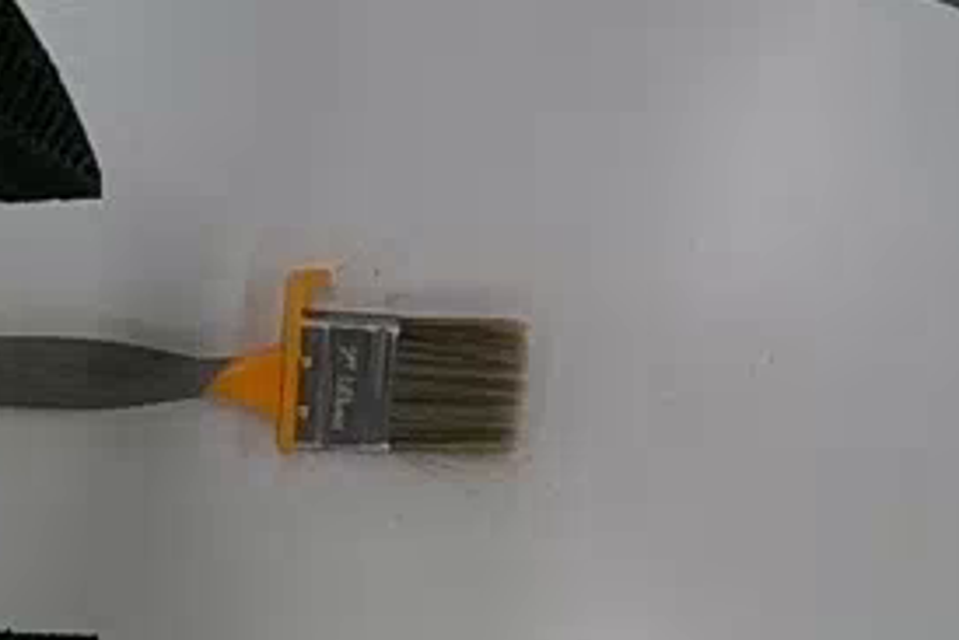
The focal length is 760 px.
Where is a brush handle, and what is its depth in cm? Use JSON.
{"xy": [1, 372], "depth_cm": 23.9}
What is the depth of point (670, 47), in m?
0.280
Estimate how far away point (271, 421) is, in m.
0.276
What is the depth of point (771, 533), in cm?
33.8
